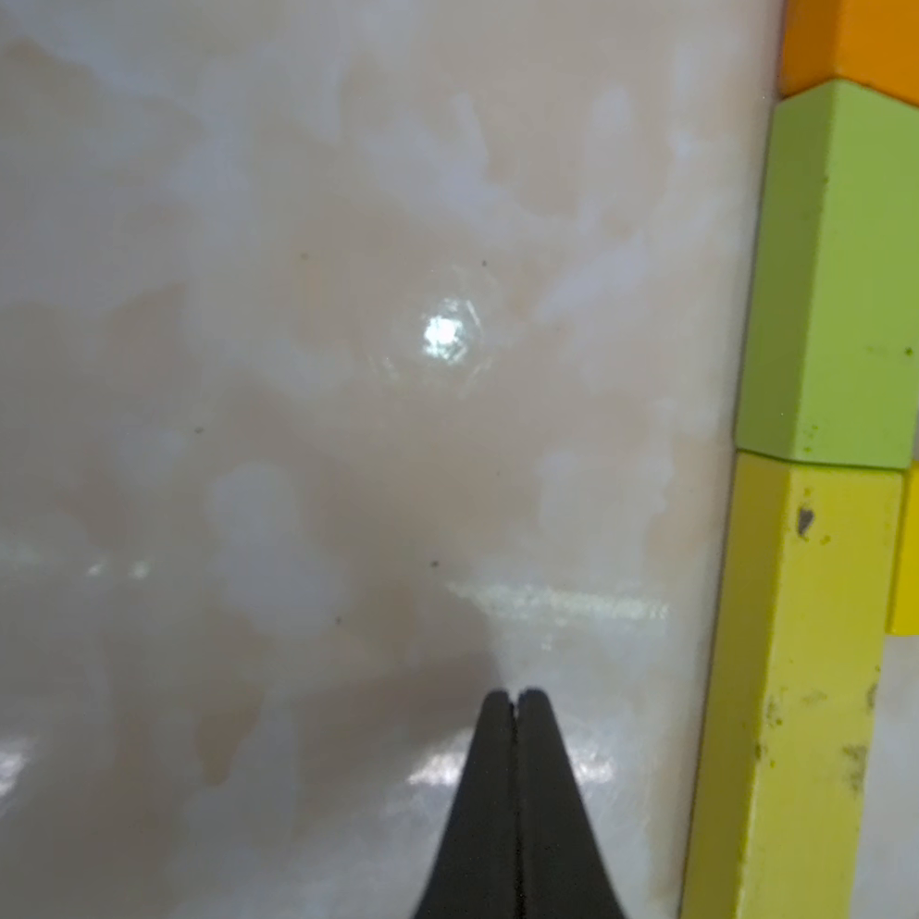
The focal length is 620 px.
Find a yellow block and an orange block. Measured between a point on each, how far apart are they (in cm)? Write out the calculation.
Yellow block: pixel (814, 519), depth: about 10.8 cm
Orange block: pixel (912, 18), depth: about 10.8 cm
Gap across the image: about 8.3 cm
Depth gap = 10.8 - 10.8 = 0.0 cm
Distance = sqrt(gap across the image^2 + depth gap^2) = sqrt(8.3^2 + 0.0^2) = 8.3 cm
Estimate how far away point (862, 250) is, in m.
0.107
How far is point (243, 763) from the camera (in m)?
0.089
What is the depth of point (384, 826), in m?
0.097
